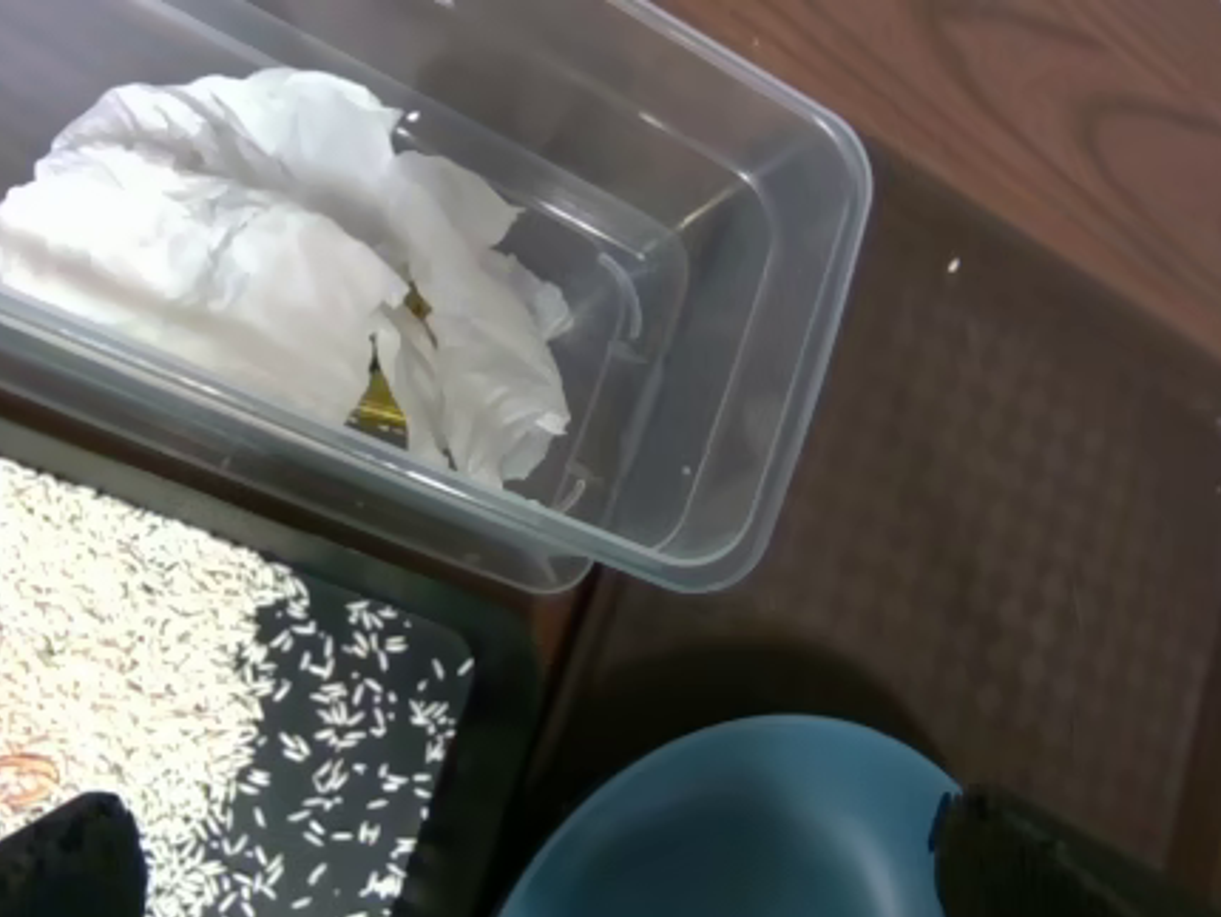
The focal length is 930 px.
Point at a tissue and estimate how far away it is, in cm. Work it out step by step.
Location: (225, 222)
Endpoints: (56, 141), (553, 336)
Size in pixels = √((553 - 56)² + (336 - 141)²) = 534 px
Physical size ≈ 13.8 cm
Distance from the camera = focal length × physical size / size in pixels = 930 × 13.8 / 534 = 24.0 cm
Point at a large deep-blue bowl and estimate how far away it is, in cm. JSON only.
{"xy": [725, 898], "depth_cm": 31.8}
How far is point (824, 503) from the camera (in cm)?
34.9
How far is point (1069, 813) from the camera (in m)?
0.373
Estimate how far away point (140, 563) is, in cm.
26.9
